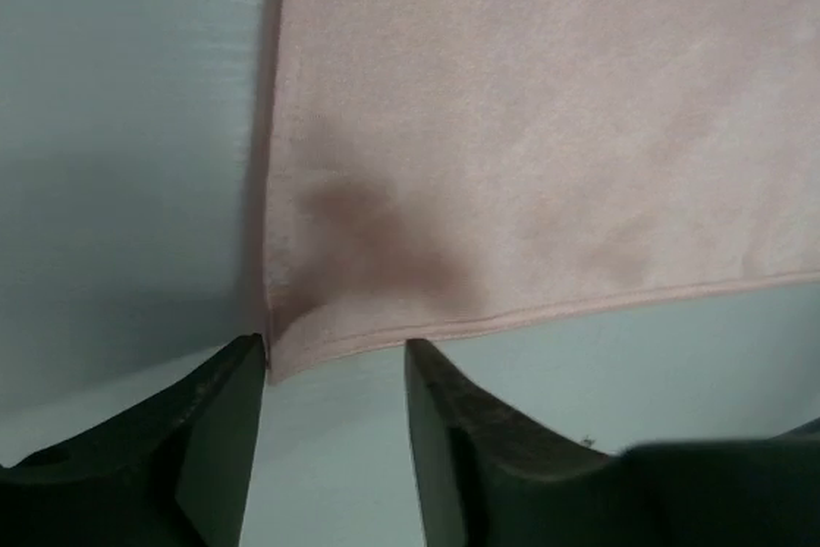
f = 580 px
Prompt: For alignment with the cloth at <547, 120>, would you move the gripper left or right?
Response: Right

